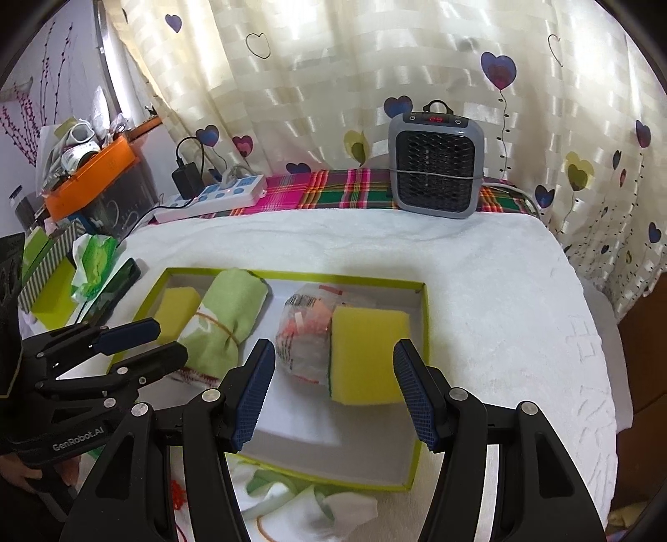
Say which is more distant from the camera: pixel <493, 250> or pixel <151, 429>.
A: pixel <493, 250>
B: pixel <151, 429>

A: pixel <493, 250>

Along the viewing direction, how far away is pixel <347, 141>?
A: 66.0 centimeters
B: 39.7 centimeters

B: 39.7 centimeters

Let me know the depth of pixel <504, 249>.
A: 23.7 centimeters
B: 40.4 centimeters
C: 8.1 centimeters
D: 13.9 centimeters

A: 23.7 centimeters

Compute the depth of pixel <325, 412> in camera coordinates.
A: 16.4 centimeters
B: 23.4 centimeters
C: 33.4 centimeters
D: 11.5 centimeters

A: 16.4 centimeters

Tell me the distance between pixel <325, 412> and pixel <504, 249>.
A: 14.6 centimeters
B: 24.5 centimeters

B: 24.5 centimeters

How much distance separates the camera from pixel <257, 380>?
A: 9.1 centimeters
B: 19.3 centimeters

A: 9.1 centimeters

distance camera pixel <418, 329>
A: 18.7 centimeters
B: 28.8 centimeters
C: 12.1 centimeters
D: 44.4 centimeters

A: 18.7 centimeters

